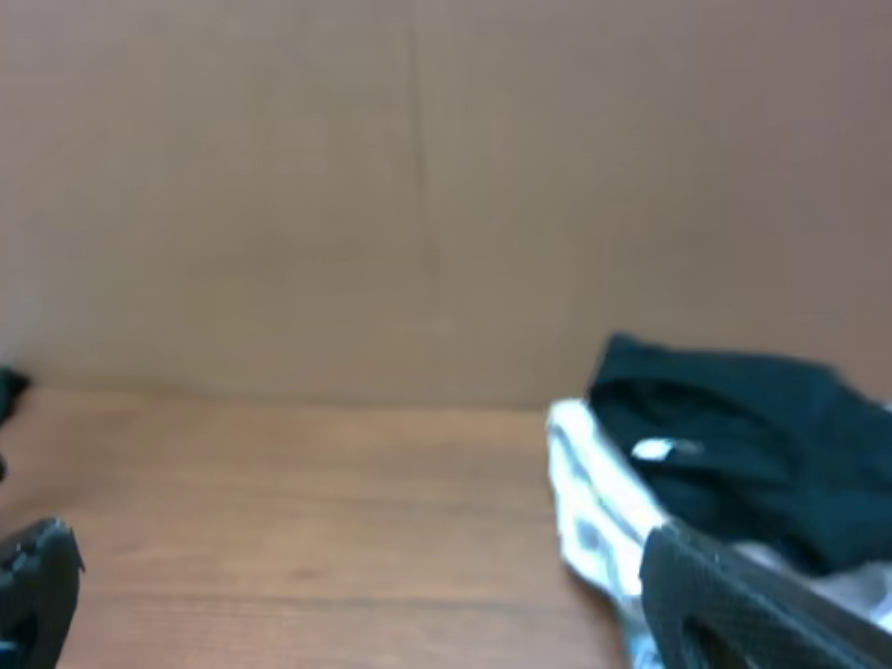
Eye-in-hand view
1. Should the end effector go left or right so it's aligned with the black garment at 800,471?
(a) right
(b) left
(a)
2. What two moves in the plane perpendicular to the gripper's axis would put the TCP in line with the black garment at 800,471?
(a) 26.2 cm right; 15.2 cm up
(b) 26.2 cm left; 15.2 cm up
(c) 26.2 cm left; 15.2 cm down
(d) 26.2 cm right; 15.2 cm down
(d)
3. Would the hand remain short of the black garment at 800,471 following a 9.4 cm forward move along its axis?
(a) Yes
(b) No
(a)
